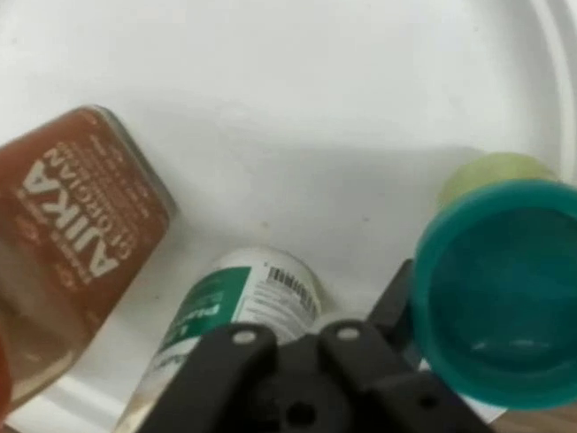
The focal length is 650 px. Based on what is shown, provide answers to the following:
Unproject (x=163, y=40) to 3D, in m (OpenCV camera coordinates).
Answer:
(-0.034, -0.049, 0.187)

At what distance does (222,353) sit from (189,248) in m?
0.094

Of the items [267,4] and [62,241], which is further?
[267,4]

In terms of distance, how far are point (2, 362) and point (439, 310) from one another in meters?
0.087

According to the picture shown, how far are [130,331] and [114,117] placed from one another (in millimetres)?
69

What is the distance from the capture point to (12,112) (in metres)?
0.197

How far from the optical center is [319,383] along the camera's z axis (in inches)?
4.60

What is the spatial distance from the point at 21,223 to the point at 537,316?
10.9 cm

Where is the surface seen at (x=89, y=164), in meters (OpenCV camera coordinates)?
(-0.048, -0.013, 0.168)

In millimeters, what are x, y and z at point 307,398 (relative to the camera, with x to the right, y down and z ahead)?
(4, 32, 115)

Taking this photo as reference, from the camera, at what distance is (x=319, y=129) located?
0.629 feet

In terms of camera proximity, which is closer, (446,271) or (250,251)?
(446,271)

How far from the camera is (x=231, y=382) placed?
109 millimetres

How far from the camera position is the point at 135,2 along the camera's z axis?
0.184 metres

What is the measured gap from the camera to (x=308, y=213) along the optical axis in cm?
20.1

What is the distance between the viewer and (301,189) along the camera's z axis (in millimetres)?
199

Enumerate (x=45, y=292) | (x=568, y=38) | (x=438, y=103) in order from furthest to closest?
1. (x=438, y=103)
2. (x=568, y=38)
3. (x=45, y=292)

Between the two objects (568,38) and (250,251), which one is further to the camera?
(250,251)

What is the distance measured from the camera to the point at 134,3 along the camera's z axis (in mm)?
184

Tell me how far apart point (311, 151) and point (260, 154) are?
0.60 inches

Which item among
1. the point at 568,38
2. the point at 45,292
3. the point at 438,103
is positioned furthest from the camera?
the point at 438,103

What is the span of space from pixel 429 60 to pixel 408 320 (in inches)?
3.16

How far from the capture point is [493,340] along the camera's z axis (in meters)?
0.145
